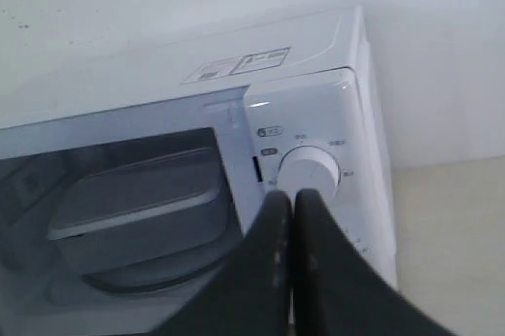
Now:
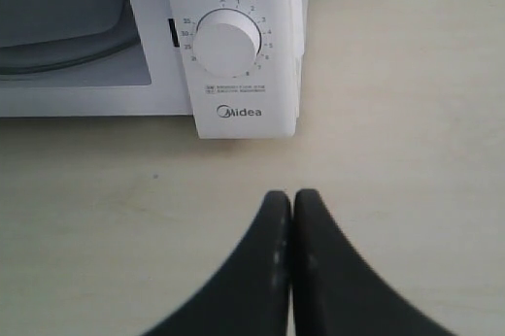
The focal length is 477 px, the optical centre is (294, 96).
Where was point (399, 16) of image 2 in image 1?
[483, 187]
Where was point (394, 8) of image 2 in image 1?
[476, 177]
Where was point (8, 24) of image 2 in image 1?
[137, 245]
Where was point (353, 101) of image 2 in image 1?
[454, 292]
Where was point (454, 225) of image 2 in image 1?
out of view
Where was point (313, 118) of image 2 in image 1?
hidden
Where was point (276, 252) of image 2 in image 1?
on the gripper
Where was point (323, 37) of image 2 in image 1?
[411, 217]
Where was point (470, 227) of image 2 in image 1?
out of view
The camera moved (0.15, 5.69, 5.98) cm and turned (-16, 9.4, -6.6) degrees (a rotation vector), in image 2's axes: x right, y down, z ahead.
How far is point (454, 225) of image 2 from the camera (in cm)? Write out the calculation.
In image 1: out of view, so can't triangulate
Estimated depth ≈ 32.5 cm
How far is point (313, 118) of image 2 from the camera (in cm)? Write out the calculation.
In image 1: hidden, so can't triangulate
Estimated depth ≈ 43.4 cm
